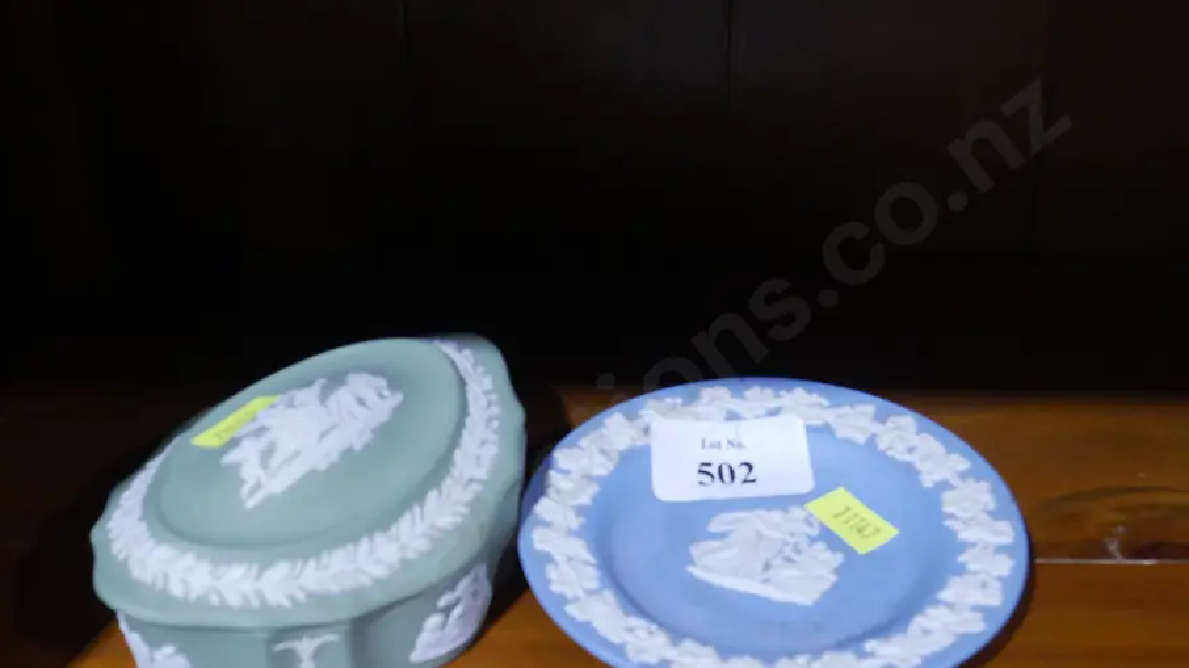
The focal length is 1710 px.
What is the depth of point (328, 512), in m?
0.38
